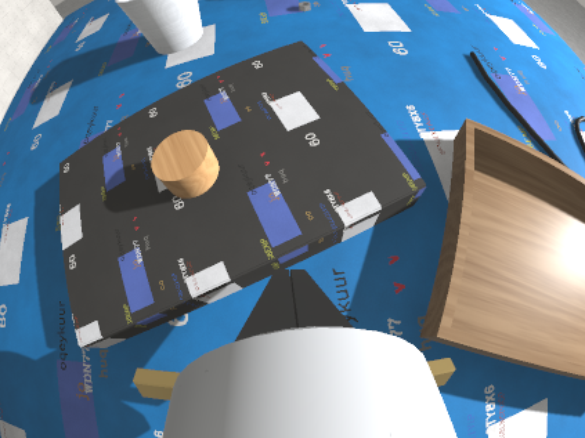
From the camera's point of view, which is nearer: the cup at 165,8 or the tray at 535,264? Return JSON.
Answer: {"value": "tray"}
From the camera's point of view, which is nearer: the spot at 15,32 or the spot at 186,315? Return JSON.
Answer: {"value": "spot at 186,315"}
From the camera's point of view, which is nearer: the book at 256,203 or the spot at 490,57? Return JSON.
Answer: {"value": "book at 256,203"}
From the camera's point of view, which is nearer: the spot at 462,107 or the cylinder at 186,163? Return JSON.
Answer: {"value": "cylinder at 186,163"}
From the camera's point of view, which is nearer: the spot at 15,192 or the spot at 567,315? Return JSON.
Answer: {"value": "spot at 567,315"}
